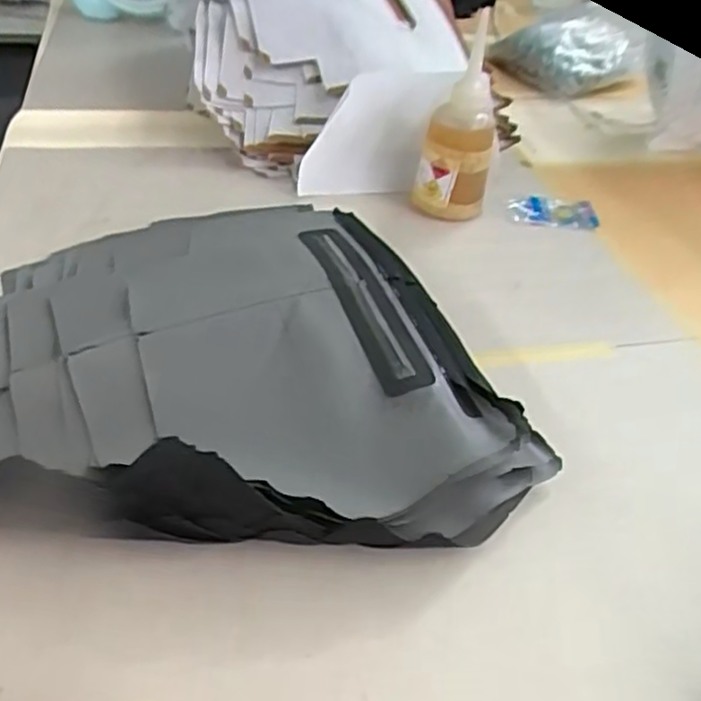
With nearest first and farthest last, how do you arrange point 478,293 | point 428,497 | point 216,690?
point 216,690 < point 428,497 < point 478,293

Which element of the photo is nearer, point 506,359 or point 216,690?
point 216,690

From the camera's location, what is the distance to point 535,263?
576mm

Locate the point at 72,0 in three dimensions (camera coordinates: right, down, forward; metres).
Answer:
(-0.390, -0.491, 0.958)

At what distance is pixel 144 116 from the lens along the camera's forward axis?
0.726 m

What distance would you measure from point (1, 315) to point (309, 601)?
28.2 centimetres

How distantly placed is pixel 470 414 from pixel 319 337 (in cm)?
9.6

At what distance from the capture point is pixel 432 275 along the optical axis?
1.800 feet

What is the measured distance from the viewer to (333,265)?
43.8 centimetres

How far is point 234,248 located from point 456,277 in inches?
7.08

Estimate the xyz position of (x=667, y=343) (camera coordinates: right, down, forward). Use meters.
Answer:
(0.237, -0.005, 0.511)

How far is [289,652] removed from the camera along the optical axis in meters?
0.298

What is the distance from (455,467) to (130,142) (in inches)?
21.41

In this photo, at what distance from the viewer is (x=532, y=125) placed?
0.785m

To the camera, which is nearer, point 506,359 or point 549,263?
point 506,359

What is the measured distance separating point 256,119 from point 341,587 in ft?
1.609

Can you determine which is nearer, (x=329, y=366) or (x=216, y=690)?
(x=216, y=690)

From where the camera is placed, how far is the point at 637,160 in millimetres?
774

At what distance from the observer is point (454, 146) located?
61.1 centimetres

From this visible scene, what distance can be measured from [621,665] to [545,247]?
0.374m

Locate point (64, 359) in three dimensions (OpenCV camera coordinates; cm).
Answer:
(-16.0, 0.5, 38.0)

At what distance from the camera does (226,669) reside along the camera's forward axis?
0.290 m

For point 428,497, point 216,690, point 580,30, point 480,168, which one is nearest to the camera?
point 216,690
